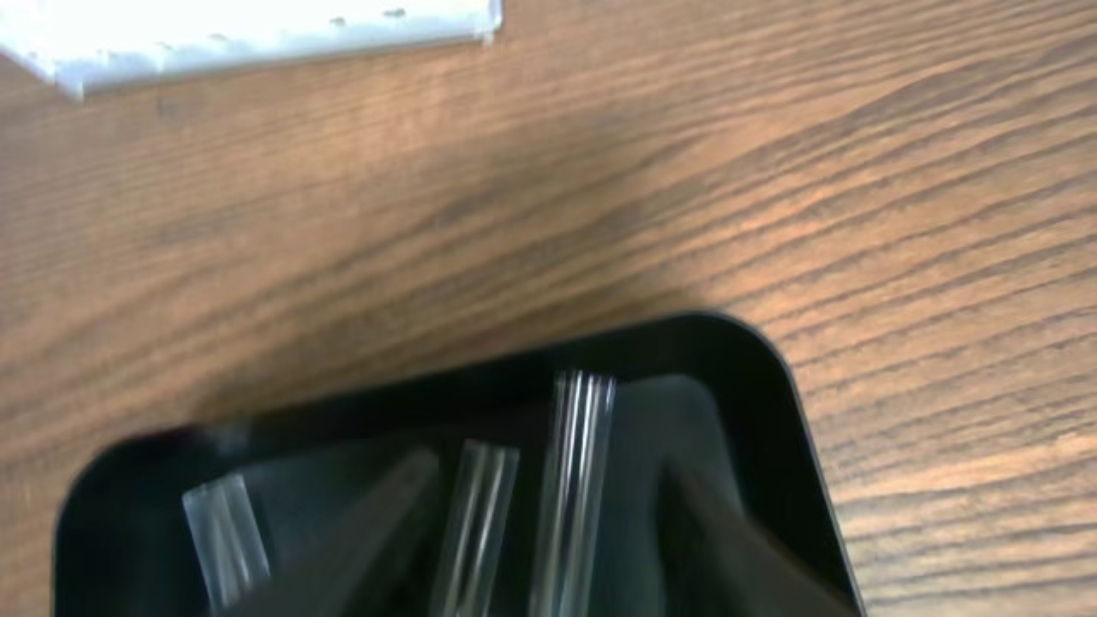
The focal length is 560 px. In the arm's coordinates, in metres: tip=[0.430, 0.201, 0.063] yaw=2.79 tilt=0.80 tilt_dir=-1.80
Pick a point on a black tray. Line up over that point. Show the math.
Black tray: at (780, 412)
Going straight down, the gripper lands at: (577, 485)
Offset right in the image: about 0.053 m
Offset up in the image: about 0.019 m
Image right, in the arm's axes = (cos(yaw), sin(yaw)) = (cos(2.79), sin(2.79)) = (-0.939, 0.344)
Image up, in the arm's axes = (-sin(yaw), cos(yaw)) = (-0.344, -0.939)
Move = offset right * image right + offset up * image up = 0.053 * (-0.939, 0.344) + 0.019 * (-0.344, -0.939) = (-0.056, 0.000) m
New position = tip + move = (0.430, 0.201) + (-0.056, 0.000) = (0.374, 0.201) m
Distance to move = sqrt((-0.056)^2 + 0.000^2) = 0.056 m
Lined up before moving (within 0.02 m)? 0.056 >= 0.02, so no
